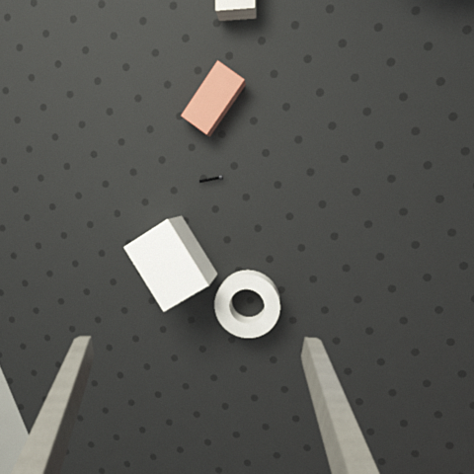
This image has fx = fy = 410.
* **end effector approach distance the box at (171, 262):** 20.7 cm.
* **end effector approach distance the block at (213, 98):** 28.9 cm.
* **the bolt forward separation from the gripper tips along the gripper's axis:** 27.4 cm.
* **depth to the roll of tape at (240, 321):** 36.9 cm.
